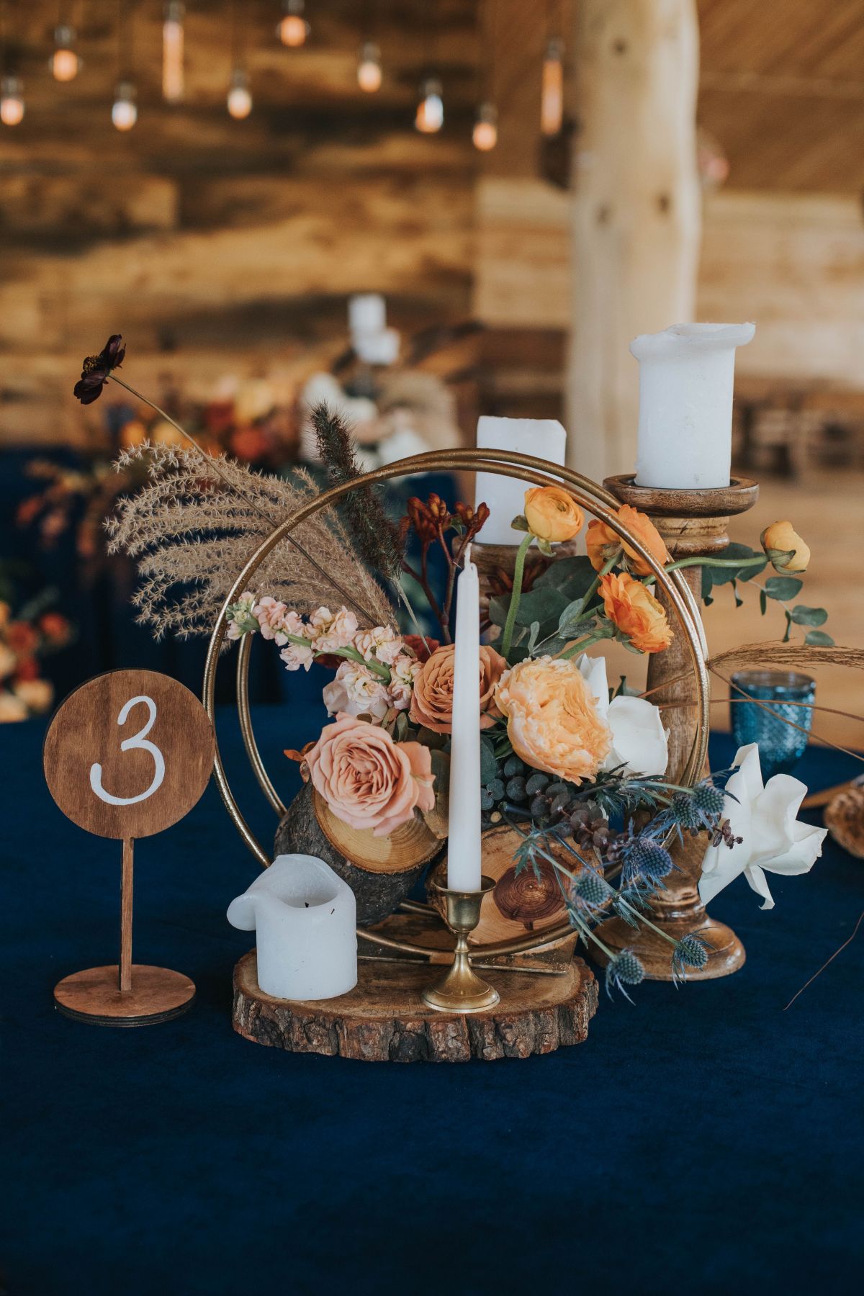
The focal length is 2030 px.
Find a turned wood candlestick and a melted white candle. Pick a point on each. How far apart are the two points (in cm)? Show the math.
Turned wood candlestick: pixel (680, 719), depth ≈ 158.8 cm
Melted white candle: pixel (465, 739), depth ≈ 138.4 cm
Difference in the image plane ≈ 17.2 cm
Depth difference = 158.8 - 138.4 = 20.4 cm
Distance = √(difference in the image plane² + depth difference²) = √(17.2² + 20.4²) = 26.7 cm
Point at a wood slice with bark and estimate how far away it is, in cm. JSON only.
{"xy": [420, 1025], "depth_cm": 141.8}
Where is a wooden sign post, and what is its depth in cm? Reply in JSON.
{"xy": [129, 797], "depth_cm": 148.4}
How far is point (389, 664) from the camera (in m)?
1.460
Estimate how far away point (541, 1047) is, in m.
1.440
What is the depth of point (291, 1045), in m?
1.433
